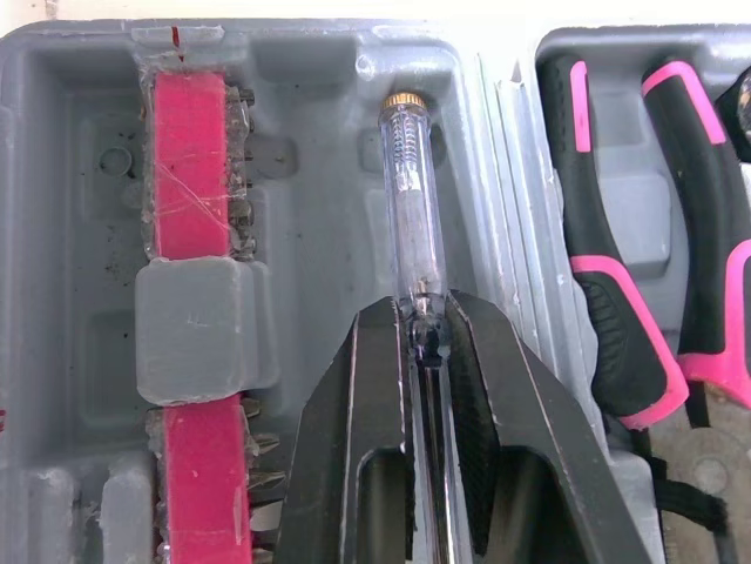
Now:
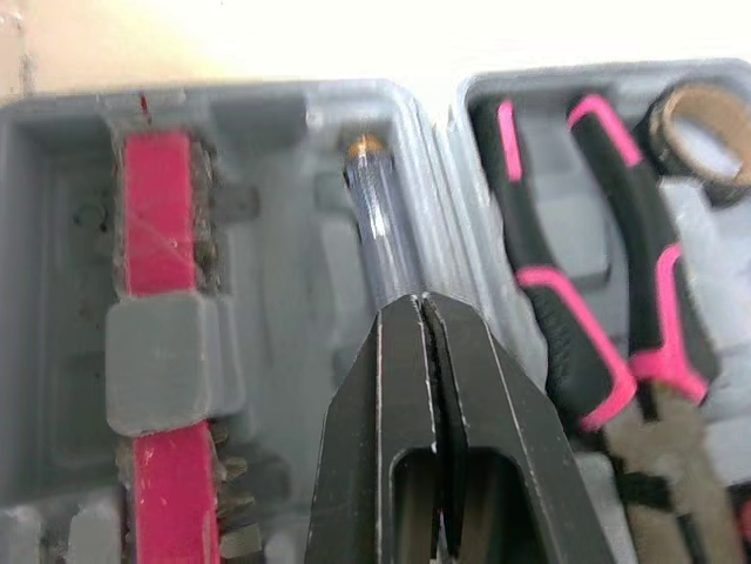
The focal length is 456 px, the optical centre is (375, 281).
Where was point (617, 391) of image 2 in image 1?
[669, 393]
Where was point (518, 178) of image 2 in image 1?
[585, 150]
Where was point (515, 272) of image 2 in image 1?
[571, 256]
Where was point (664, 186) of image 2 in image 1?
[745, 171]
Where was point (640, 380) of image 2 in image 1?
[690, 383]
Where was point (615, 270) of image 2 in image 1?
[675, 260]
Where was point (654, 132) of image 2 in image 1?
[744, 105]
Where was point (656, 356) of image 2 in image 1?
[712, 360]
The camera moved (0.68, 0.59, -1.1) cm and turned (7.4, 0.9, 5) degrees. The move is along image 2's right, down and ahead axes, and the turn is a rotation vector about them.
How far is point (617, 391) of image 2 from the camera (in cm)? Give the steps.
Match in image 1: (669, 393)
Lens distortion: small
With the camera's turn undone = (669, 393) rotated by (-7.4, -0.9, -5) degrees = (681, 429)
Parallax in x = 681 - 617 = 64 px
Pixels from centre = 681 - 375 = 306 px
Depth = (focal length * move right - pixels from centre * move ahead) / parallax = (456 * 0.68 - 306 * (-1.1)) / 64 = (310.08 - (-336.6)) / 64 = 646.68 / 64 = 10.1 cm
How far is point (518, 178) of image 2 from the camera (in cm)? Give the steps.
Match in image 1: (585, 150)
Lens distortion: small
With the camera's turn undone = (585, 150) rotated by (-7.4, -0.9, -5) degrees = (561, 196)
Parallax in x = 561 - 518 = 43 px
Pixels from centre = 561 - 375 = 186 px
Depth = (focal length * move right - pixels from centre * move ahead) / parallax = (456 * 0.68 - 186 * (-1.1)) / 43 = (310.08 - (-204.6)) / 43 = 514.68 / 43 = 12.0 cm
